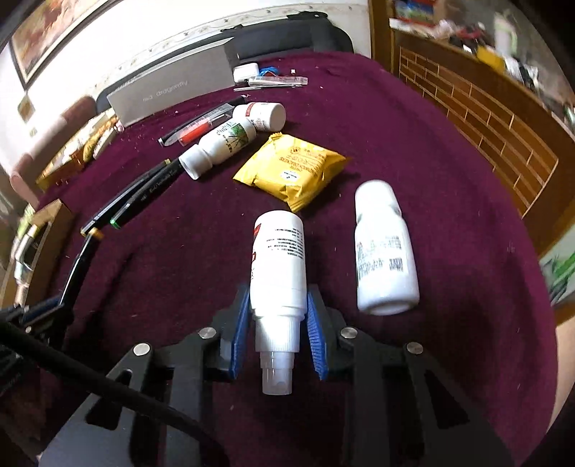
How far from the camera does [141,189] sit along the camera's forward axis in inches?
7.90

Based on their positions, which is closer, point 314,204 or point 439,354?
point 439,354

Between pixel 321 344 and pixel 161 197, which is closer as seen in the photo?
pixel 321 344

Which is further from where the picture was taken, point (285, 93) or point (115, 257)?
point (285, 93)

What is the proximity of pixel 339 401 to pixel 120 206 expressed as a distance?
10.72 inches

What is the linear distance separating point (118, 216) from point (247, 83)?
0.320m

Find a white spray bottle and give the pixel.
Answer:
(279,266)

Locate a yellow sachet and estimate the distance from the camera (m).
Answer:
(291, 171), 0.152 m

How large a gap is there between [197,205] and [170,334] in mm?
111

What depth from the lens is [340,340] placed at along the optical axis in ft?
0.251

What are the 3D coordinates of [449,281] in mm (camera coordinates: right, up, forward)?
(114, -30, 111)

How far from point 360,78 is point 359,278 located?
14.67 inches

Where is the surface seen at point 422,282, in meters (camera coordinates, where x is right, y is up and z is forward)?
(0.093, -0.030, 0.116)

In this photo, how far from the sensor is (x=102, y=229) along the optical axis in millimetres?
202

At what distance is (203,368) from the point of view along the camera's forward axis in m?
0.061

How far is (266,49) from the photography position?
0.988 meters

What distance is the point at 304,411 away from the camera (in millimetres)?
90

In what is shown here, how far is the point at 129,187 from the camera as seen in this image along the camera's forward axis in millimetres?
207

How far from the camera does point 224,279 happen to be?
143 mm
